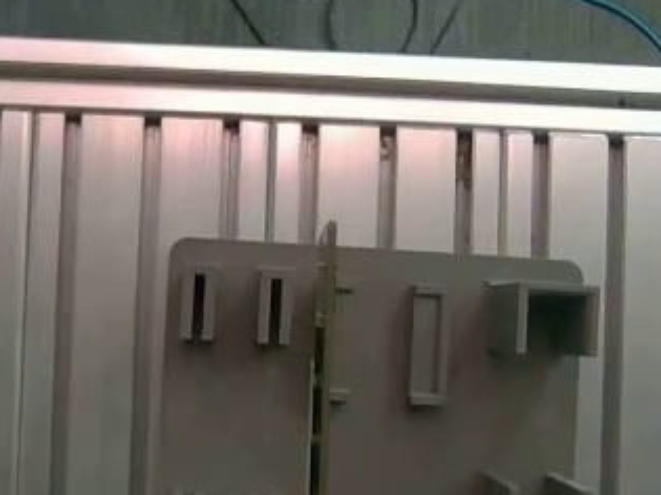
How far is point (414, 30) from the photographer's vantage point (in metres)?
1.30

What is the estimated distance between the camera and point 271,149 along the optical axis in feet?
1.39

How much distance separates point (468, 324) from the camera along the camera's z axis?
419mm

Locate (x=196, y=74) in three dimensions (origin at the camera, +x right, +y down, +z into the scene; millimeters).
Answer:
(-68, -87, 420)

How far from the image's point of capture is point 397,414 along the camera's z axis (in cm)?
41.1

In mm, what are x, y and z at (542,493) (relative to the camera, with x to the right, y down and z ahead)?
(104, 122, 415)

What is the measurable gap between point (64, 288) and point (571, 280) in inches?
9.97

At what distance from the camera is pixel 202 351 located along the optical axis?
0.40m

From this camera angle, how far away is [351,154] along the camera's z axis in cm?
42.7

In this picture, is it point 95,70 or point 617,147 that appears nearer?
point 95,70

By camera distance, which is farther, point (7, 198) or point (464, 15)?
point (464, 15)

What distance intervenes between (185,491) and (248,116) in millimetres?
189

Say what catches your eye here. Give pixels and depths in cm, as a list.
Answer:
- grey holder tray (473, 405): 41.6 cm

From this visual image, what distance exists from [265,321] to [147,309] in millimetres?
64

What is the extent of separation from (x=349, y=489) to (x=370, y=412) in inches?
1.55

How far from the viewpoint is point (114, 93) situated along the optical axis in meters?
0.41

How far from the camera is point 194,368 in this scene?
15.78 inches

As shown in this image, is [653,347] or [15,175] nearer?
[15,175]
